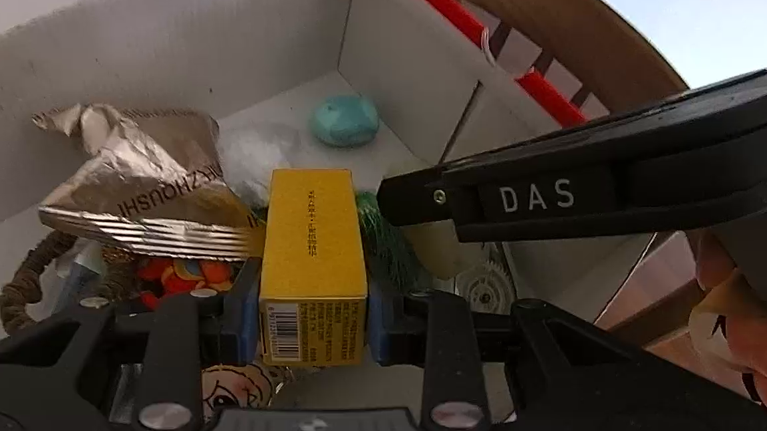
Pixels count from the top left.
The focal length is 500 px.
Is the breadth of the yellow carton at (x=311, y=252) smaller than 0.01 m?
No.
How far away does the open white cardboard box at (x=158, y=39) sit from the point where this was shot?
22.9 cm.
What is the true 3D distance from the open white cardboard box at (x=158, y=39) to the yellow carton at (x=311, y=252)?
Best guess: 14.2 cm.
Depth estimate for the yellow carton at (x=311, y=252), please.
Maybe 13.9 cm.
